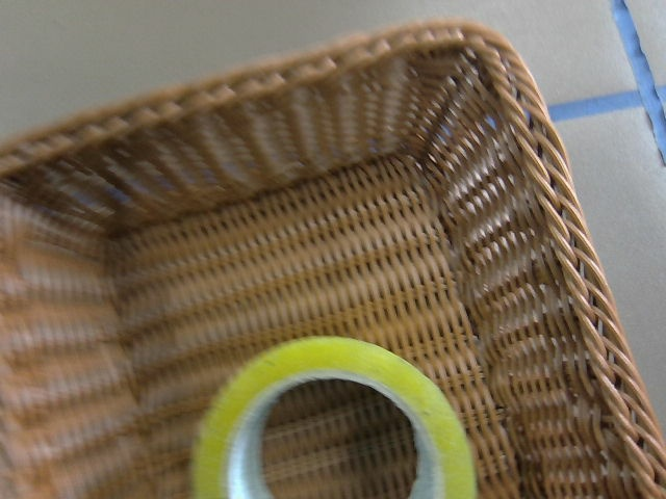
Tell me if the spot at (x=508, y=165) is nearer to the camera than 6.2 in. Answer: No.
So how far away from us is the spot at (x=139, y=299) in this picture? (in inches) Number only. Answer: 9.7
If I drew a straight line from the spot at (x=508, y=165) to the spot at (x=348, y=110), how long would it be? (in inches) Number only. Answer: 2.9
So which is further, the spot at (x=553, y=255) or the spot at (x=348, y=110)? Answer: spot at (x=348, y=110)
In this image, is the spot at (x=389, y=52) over 4 in away from the camera? Answer: Yes.
Which of the spot at (x=71, y=31) and the spot at (x=218, y=174) is at the greater distance from the camera? Answer: spot at (x=71, y=31)
What's the as-the-crow-flies distance from the spot at (x=218, y=174) to the spot at (x=389, y=52)? (in inches) Number only. Answer: 3.8
Please give distance of the spot at (x=71, y=31) from the spot at (x=553, y=255). (in inches) Number only. Answer: 11.5
